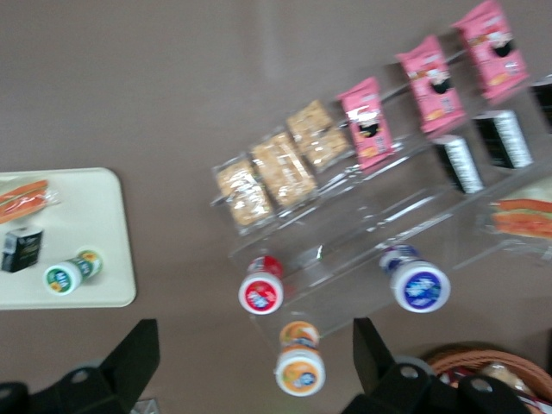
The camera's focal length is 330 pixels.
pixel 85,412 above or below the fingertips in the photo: Below.
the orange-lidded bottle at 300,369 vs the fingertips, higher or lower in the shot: Lower.
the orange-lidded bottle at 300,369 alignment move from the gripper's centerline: Right: 33 millimeters and down: 164 millimeters.
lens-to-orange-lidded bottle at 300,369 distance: 385 millimeters.
